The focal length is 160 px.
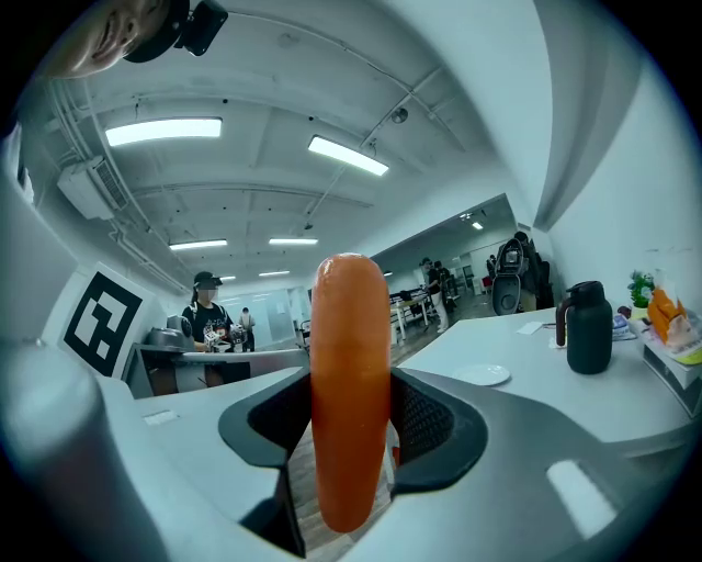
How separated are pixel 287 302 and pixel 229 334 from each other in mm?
4447

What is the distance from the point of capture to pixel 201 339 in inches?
37.48

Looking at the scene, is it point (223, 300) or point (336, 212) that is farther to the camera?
point (223, 300)

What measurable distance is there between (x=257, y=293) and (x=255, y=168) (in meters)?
4.140

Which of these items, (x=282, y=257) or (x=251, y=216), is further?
(x=282, y=257)

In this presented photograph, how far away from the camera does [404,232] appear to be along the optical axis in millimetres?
3295

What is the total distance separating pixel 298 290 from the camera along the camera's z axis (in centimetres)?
557.0

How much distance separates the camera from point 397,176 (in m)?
2.909

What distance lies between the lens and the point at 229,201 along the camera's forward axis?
106.34 inches

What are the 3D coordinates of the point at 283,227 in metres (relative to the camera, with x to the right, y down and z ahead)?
(-1.868, -1.489, 4.269)

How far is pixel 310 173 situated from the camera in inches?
100.20

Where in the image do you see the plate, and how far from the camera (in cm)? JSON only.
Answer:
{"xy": [484, 375], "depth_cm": 37.6}

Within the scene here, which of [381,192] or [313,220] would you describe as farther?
[313,220]

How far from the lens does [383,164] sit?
2.016 m

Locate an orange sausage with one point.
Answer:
(349,395)

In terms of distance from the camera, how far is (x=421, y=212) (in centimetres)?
293.8

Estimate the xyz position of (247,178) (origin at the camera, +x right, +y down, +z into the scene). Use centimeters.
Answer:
(-168.9, -168.1, 218.2)

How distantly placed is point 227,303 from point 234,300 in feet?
0.837

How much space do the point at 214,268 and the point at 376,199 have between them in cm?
560.6
